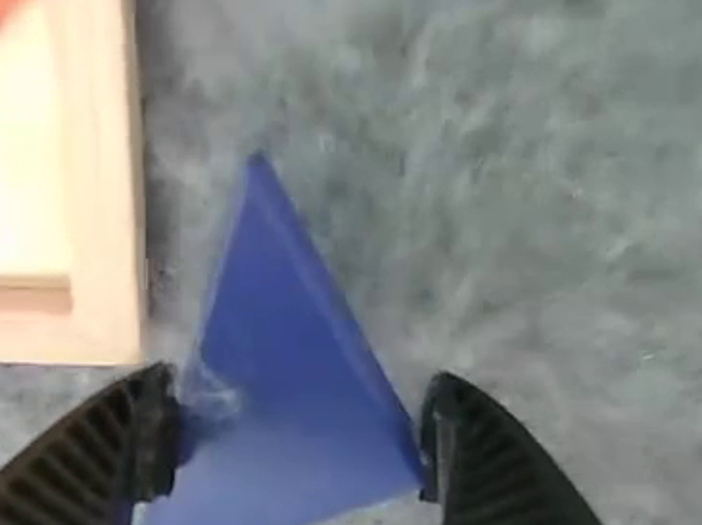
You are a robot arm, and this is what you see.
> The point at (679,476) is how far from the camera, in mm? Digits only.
169
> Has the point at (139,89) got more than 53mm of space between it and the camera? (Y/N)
Y.
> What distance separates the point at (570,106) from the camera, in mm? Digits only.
136
